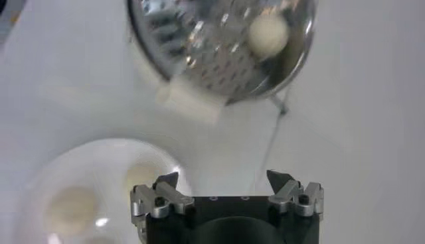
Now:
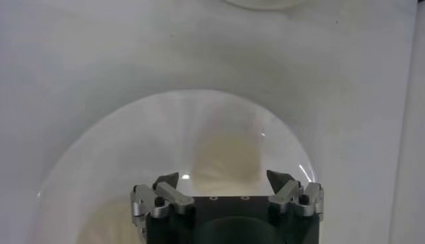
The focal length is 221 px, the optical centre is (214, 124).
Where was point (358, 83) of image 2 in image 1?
[235, 149]
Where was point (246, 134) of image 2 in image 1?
[158, 166]
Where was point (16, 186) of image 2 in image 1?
[20, 168]
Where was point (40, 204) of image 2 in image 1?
[31, 181]
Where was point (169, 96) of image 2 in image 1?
[120, 137]
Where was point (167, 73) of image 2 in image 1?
[122, 124]
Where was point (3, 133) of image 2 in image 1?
[23, 139]
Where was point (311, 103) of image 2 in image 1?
[203, 155]
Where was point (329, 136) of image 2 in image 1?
[210, 177]
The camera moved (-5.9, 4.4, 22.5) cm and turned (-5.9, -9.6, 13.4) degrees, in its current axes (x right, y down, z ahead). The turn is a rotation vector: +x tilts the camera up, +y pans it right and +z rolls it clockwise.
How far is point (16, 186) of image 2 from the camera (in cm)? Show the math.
Same point in image 1: (20, 168)
Lens distortion: small
Corrected for the turn = (20, 168) rotated by (5.9, 9.6, -13.4) degrees = (91, 175)
Shift in x = 91 - 16 = 75 px
Pixels from centre = 91 - 214 = -123 px
Depth = (focal length * move right - pixels from centre * move ahead) / shift = (221 * (-5.9) - (-123) * 22.5) / 75 = (-1303.9 - (-2767.5)) / 75 = 1463.6 / 75 = 19.5 cm
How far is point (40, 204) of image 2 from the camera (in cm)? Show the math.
Same point in image 1: (31, 181)
Lens distortion: small
Corrected for the turn = (31, 181) rotated by (5.9, 9.6, -13.4) degrees = (102, 184)
Shift in x = 102 - 40 = 62 px
Pixels from centre = 102 - 214 = -112 px
Depth = (focal length * move right - pixels from centre * move ahead) / shift = (221 * (-5.9) - (-112) * 22.5) / 62 = (-1303.9 - (-2520)) / 62 = 1216.1 / 62 = 19.6 cm
